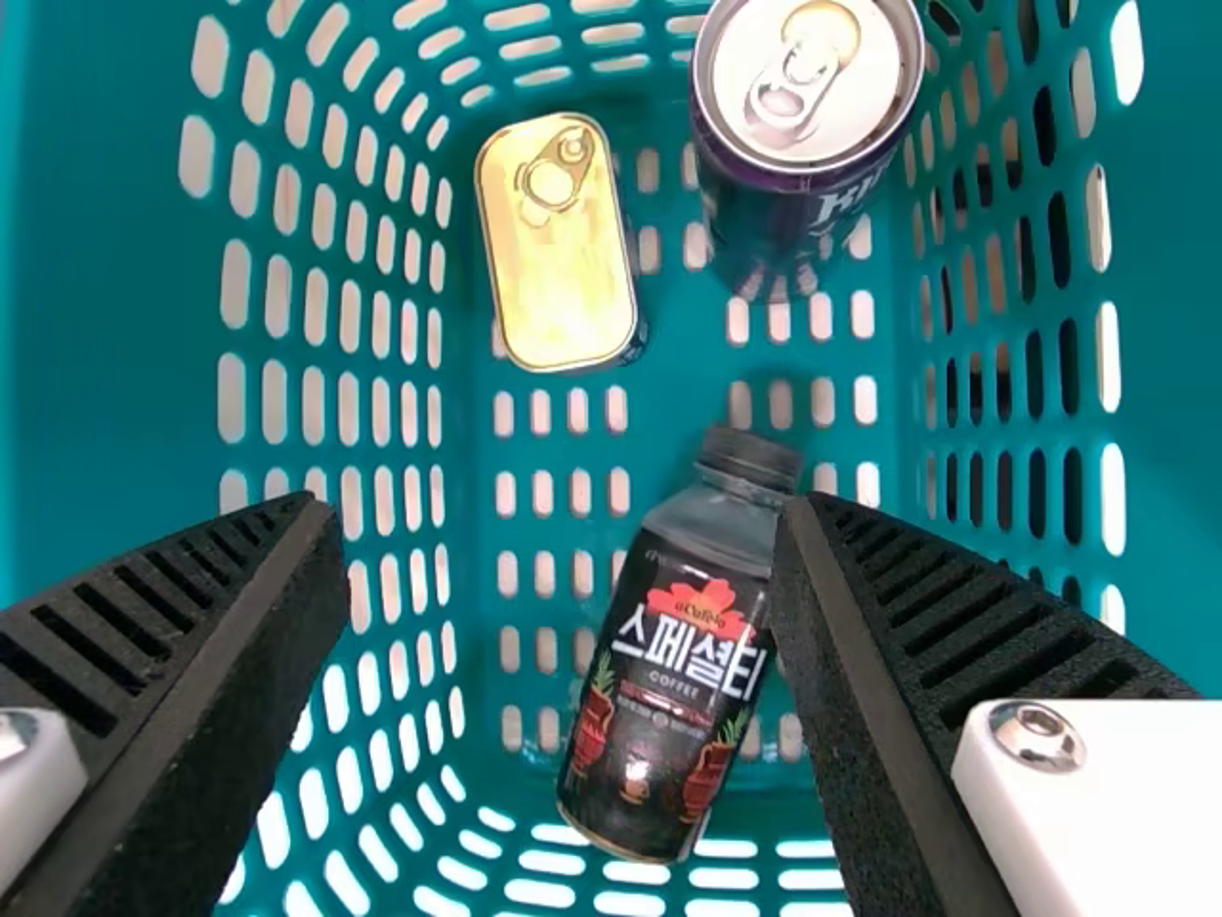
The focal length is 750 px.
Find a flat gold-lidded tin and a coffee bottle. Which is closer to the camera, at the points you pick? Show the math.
Flat gold-lidded tin: at (556, 239), depth ≈ 29.5 cm
Coffee bottle: at (667, 692), depth ≈ 26.6 cm
Compare the depths: 26.6 < 29.5
Answer: coffee bottle
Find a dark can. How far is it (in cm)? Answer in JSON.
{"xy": [802, 115], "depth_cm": 18.1}
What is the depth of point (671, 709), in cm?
26.6
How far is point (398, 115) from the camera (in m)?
0.29
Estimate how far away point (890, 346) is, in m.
0.32
